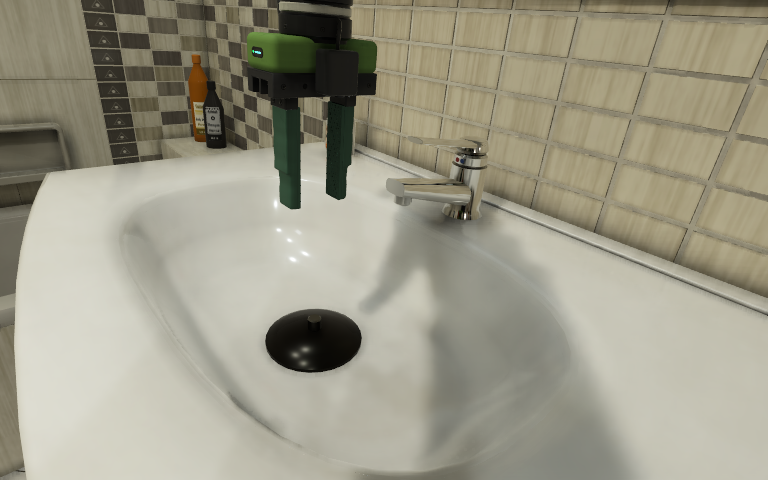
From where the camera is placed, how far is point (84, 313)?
350 mm

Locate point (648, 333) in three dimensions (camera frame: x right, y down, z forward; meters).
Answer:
(0.238, 0.084, 0.388)

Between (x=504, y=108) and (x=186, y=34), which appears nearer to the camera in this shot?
(x=504, y=108)

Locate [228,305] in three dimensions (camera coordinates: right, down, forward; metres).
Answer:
(-0.205, 0.087, 0.570)

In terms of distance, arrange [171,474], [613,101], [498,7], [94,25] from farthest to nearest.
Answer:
[94,25] → [498,7] → [613,101] → [171,474]

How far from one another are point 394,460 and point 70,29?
163.1 centimetres

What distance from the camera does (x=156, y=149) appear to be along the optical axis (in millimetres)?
1647

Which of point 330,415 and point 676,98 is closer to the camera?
point 330,415

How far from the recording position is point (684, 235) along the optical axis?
1.637ft

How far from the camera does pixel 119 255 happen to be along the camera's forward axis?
1.447ft

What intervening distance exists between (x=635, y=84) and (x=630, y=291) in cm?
24.1

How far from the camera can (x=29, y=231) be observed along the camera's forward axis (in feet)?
1.531

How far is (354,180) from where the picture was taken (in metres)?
0.707

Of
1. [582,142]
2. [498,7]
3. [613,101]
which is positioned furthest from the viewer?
[498,7]

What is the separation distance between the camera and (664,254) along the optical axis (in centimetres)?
51.9

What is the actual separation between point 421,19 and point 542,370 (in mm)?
582

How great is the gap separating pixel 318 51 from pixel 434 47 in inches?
15.80

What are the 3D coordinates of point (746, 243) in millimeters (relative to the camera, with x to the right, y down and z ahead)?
(385, 4, 459)

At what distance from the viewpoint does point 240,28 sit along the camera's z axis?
4.591ft

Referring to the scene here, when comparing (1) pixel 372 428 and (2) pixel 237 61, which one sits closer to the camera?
(1) pixel 372 428

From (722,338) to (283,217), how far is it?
57.9cm

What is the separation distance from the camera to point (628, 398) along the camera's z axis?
31.4cm

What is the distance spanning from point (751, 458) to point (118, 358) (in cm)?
42.9
